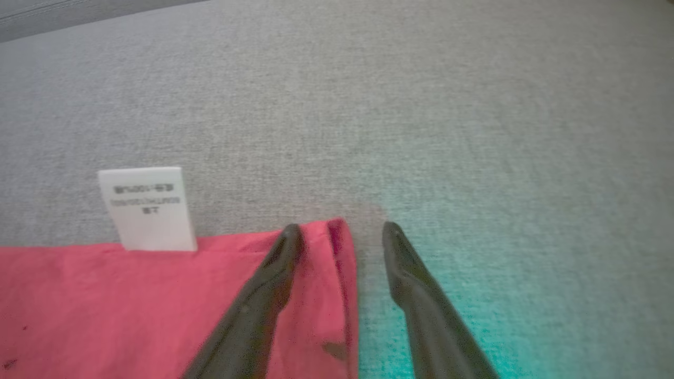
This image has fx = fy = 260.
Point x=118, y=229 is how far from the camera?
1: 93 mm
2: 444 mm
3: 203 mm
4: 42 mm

1

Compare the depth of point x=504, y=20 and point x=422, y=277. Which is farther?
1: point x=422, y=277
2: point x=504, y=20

2

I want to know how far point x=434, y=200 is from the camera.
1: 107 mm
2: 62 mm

1

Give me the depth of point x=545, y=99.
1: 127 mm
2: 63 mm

1

